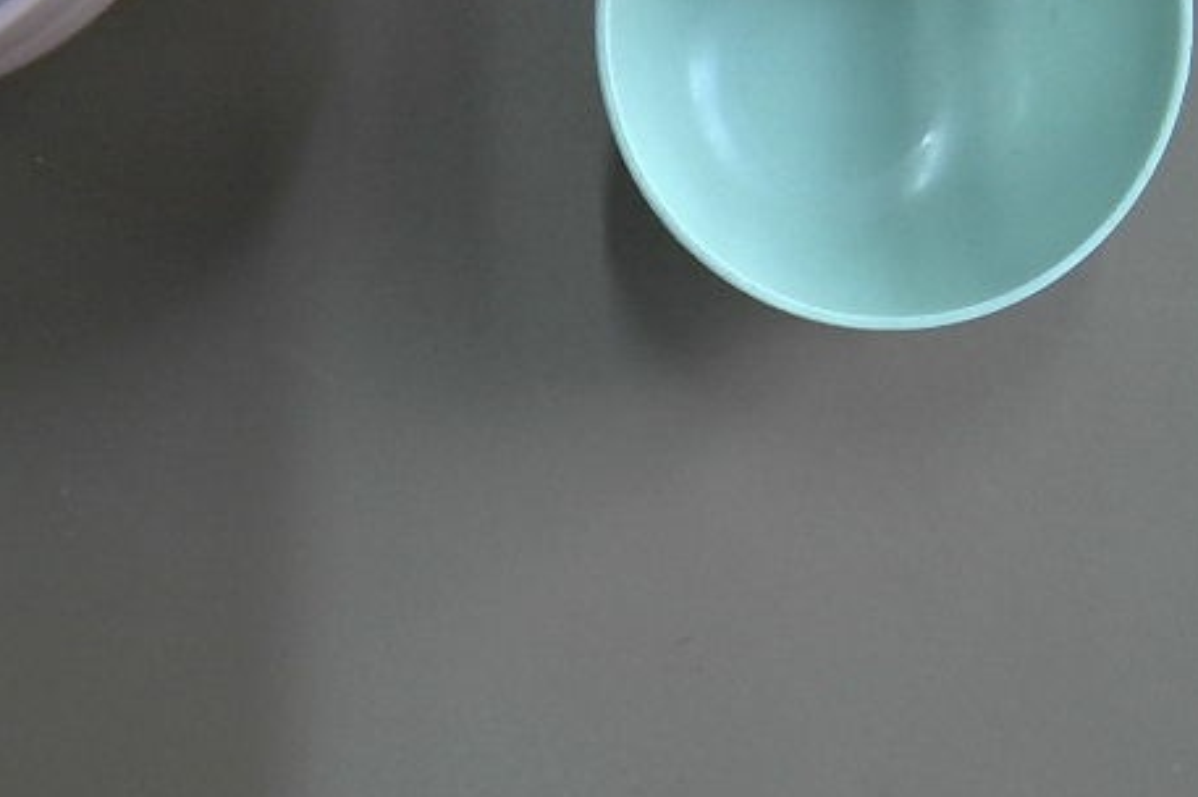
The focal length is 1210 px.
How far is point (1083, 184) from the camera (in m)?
0.294
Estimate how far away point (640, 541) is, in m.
0.341
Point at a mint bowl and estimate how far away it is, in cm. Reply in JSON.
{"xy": [895, 56], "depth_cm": 32.6}
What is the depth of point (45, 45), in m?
0.259
